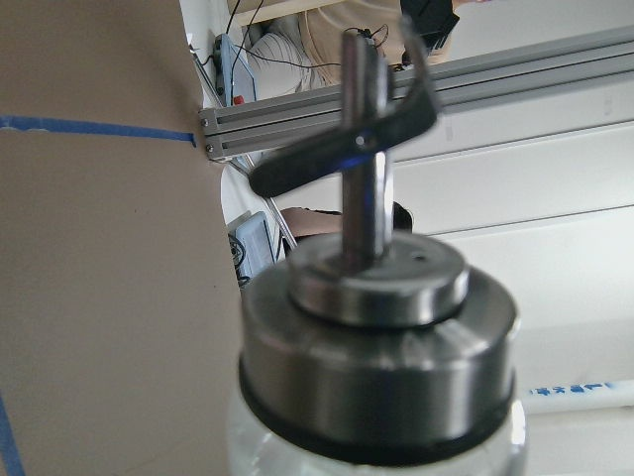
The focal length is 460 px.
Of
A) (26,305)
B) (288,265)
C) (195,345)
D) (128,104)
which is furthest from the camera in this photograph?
(195,345)

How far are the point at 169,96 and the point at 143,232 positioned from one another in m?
0.182

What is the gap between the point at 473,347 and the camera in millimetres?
150

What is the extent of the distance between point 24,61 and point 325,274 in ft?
0.947

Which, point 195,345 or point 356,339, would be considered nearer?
point 356,339

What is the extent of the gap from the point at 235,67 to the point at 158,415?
822mm

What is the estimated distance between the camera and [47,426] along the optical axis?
28.5 cm

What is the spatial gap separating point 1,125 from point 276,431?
0.262 m

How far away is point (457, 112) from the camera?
53.6cm

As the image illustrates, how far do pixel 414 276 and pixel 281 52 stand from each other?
1471mm

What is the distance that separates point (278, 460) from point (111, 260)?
260 mm

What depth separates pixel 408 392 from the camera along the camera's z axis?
140mm

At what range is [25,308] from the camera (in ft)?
0.930

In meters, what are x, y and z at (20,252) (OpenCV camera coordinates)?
(-0.186, 0.010, 0.286)

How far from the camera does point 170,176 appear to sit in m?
0.498

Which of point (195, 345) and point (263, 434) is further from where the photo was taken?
point (195, 345)

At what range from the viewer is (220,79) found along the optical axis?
0.966 meters

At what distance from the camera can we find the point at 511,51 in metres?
0.520

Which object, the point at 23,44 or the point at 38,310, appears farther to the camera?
the point at 23,44

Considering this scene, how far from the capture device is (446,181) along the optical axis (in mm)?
2441

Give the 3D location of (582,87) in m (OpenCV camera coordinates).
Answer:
(0.299, -0.168, 0.516)

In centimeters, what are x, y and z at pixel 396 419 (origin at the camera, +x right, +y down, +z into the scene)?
(2.4, 5.7, 14.2)

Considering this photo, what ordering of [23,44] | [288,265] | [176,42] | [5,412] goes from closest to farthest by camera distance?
[288,265]
[5,412]
[23,44]
[176,42]
